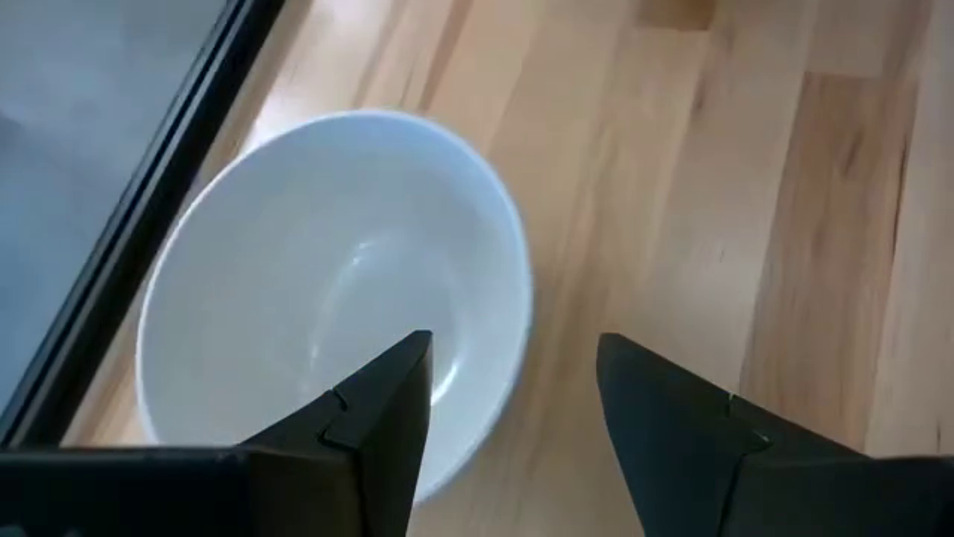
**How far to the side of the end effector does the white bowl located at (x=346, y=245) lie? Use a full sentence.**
Seen from the wrist camera, the white bowl is offset from the fingertips by 77 mm to the left.

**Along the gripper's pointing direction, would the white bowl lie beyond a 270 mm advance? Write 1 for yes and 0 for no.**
0

